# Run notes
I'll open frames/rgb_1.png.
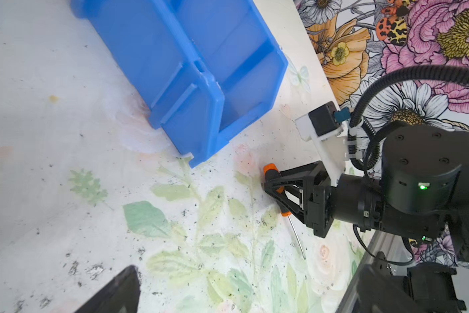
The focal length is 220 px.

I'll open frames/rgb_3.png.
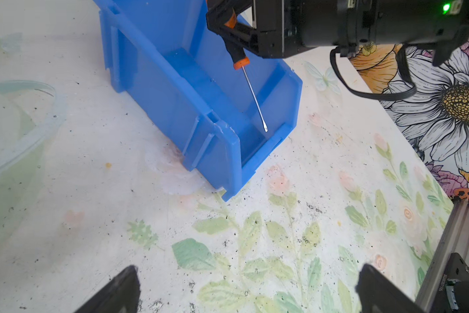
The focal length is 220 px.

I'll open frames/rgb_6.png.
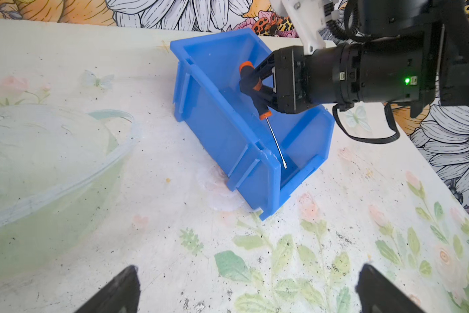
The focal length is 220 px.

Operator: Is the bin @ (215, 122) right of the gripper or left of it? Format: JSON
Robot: {"result": "left"}
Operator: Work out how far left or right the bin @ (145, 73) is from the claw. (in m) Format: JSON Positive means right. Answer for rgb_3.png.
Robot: {"right_m": -0.114}
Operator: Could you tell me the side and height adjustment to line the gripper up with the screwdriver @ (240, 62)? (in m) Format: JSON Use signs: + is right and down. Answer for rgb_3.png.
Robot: {"right_m": -0.008, "down_m": -0.059}
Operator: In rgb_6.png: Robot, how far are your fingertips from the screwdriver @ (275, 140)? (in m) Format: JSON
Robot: {"result_m": 0.345}
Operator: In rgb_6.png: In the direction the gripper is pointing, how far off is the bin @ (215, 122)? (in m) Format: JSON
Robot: {"result_m": 0.232}
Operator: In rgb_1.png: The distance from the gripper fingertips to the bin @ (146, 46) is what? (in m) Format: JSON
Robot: {"result_m": 0.219}
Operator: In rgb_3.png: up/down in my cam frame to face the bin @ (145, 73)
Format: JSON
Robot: {"result": "up"}
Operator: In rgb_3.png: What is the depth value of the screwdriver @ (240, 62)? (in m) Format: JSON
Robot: {"result_m": 0.251}
